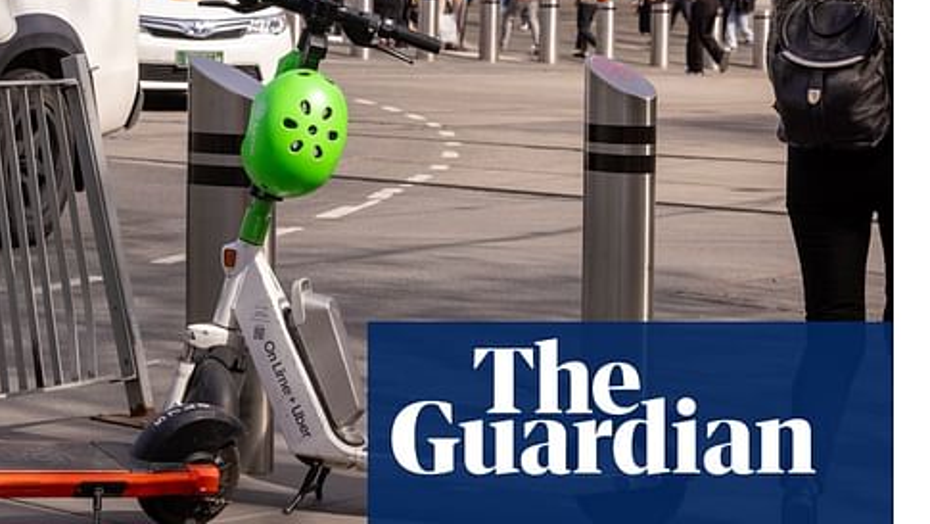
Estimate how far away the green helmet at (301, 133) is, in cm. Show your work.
Endpoints: (295, 68), (295, 197)
True size ~ 31.4 cm
Size in the image = 197 - 68 = 129 px
Focal length ~ 2680 px
Depth = focal length * true size / size in the image = 2680 * 31.4 / 129 = 652.3 cm
